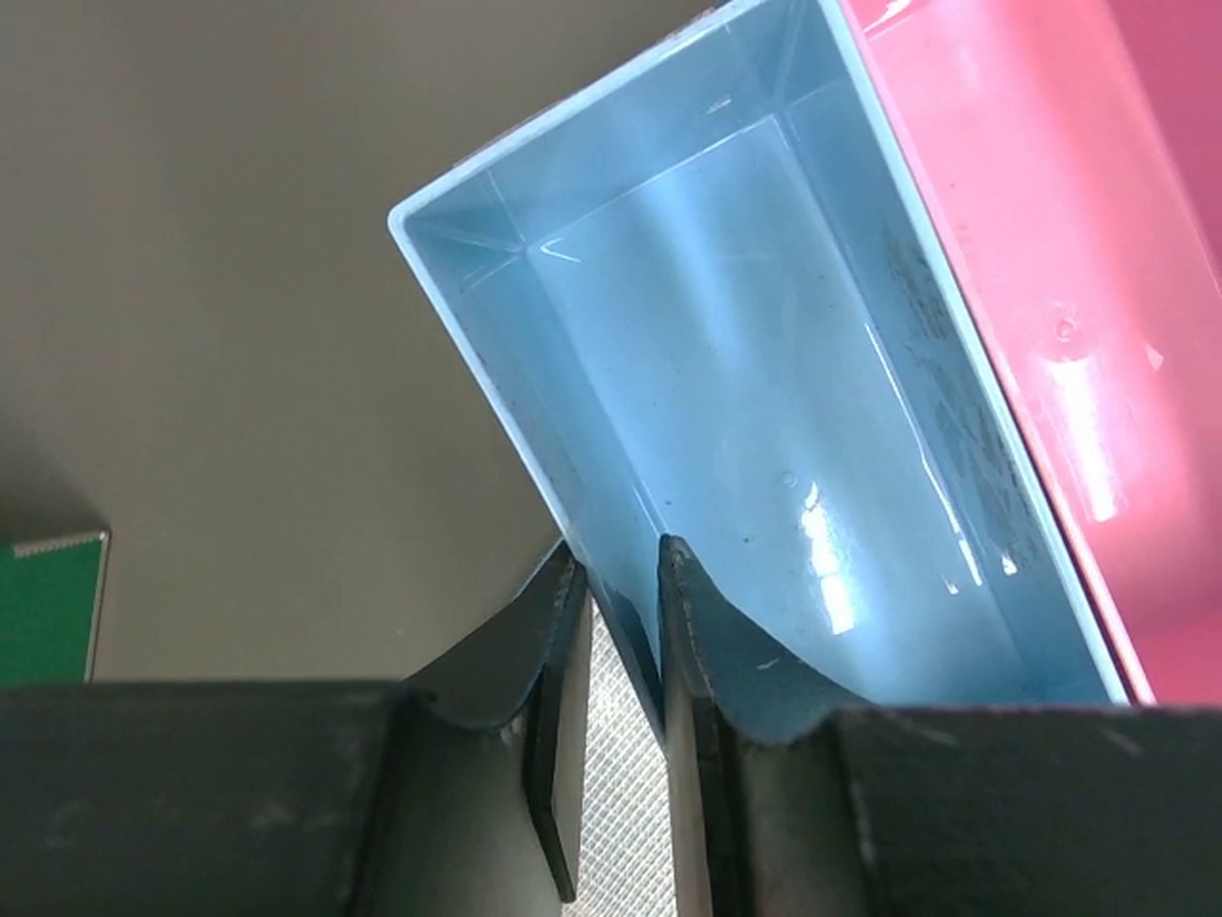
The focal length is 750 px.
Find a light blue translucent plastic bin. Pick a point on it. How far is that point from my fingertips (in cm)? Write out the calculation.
Where the fingertips would meet: pixel (625, 556), depth ≈ 14.9 cm
Light blue translucent plastic bin: pixel (690, 281), depth ≈ 18.5 cm
Forward = object depth − fingertip depth = 18.5 − 14.9 = 3.6 cm
Right of the fingertips ≈ 1.6 cm
Down from the fingertips ≈ -6.3 cm
Total distance = √(forward² + right² + down²) = √(3.6² + 1.6² + (-6.3)²) = 7.4 cm
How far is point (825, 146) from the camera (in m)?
0.156
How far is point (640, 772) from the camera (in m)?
0.212
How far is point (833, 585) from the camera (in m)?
0.197
